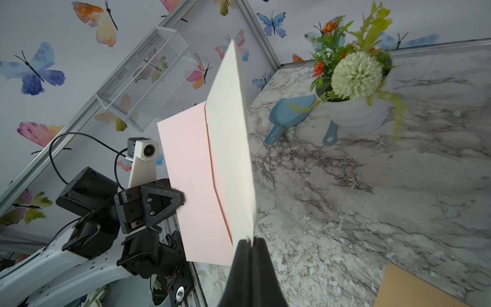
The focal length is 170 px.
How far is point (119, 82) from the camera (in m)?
0.513
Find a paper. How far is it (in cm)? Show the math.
Pixel: (205, 236)
Edges: (180, 113), (210, 263)
Span in the image = √((210 − 180)² + (263 − 113)²) = 153 px
True span ≈ 20.8 cm
Depth = focal length × true span / span in the image = 170 × 20.8 / 153 = 23.1 cm
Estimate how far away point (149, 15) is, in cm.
55.5
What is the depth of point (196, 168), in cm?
24.2
